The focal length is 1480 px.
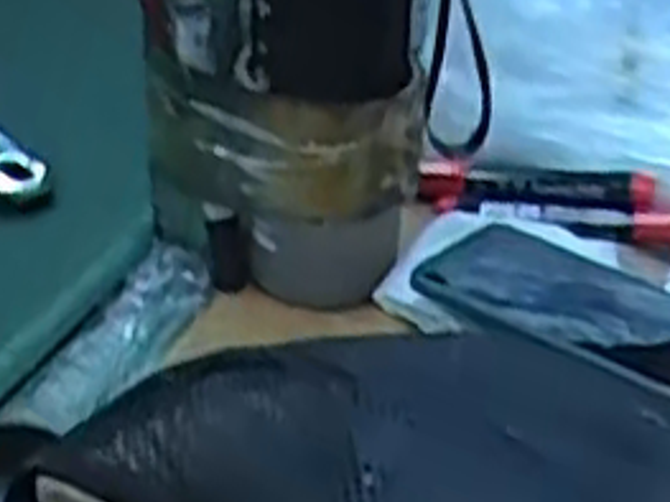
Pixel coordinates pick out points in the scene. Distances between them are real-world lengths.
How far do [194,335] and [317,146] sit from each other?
102mm

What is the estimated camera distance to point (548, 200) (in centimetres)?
74.2

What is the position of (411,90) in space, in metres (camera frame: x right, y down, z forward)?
(0.034, -0.071, 0.648)

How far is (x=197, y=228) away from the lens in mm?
688

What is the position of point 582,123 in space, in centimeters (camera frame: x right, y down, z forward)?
(12.5, -6.4, 74.3)

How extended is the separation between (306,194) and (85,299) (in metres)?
0.115

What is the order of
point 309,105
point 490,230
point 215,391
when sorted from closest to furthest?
point 215,391 → point 309,105 → point 490,230

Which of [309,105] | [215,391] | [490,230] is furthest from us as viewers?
[490,230]

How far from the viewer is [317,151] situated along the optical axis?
640 mm

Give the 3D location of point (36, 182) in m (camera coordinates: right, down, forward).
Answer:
(-0.152, -0.035, 0.763)

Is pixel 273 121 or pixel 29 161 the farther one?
pixel 29 161

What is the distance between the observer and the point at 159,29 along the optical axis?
65.6 cm

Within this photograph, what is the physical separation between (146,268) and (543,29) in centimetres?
23.9

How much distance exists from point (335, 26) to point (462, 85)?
0.426 feet

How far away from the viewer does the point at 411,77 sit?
25.55 inches

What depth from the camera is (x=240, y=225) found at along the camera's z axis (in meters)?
0.682

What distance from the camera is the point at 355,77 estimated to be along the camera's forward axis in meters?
0.640

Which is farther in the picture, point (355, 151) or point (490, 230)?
point (490, 230)

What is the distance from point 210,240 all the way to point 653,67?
241 millimetres

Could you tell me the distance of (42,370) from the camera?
0.638 m

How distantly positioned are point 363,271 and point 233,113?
0.096 metres

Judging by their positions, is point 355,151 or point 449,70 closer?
point 355,151

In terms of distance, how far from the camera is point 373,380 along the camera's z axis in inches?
19.10
